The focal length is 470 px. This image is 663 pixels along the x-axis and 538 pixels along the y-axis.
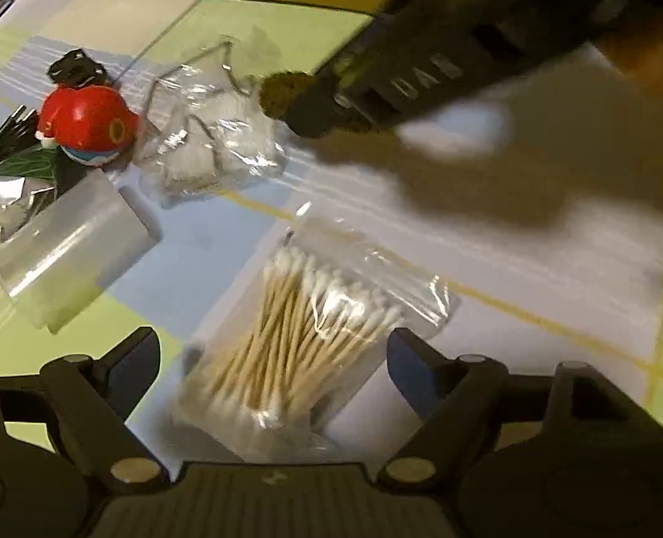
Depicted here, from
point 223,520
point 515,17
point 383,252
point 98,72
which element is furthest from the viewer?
point 98,72

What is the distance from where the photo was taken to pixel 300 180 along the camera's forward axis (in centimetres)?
21.4

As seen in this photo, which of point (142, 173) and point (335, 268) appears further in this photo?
point (142, 173)

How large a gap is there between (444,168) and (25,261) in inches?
7.65

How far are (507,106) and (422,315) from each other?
120 millimetres

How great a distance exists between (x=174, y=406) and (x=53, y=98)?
19.0cm

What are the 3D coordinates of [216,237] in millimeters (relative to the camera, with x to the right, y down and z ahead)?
(-51, -14, 206)

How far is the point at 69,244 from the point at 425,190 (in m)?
0.16

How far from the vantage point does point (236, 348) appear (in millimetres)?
170

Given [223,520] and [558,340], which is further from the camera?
[558,340]

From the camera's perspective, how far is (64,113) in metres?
0.21

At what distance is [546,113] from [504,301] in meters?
0.10

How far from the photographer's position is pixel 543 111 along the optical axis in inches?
8.28

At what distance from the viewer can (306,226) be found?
0.20 meters

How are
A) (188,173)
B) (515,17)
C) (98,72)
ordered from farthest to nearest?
(98,72) > (188,173) > (515,17)

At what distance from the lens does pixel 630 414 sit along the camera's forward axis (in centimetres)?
7.4

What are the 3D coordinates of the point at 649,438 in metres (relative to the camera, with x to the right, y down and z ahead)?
(0.056, 0.031, 0.064)

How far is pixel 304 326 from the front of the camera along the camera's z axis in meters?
0.17

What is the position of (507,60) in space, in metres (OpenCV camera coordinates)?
(0.036, -0.040, 0.083)

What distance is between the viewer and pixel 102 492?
5.8 cm

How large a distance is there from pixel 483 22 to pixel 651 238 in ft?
0.48

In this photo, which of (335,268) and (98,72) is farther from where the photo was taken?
(98,72)

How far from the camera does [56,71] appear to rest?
26.8 centimetres
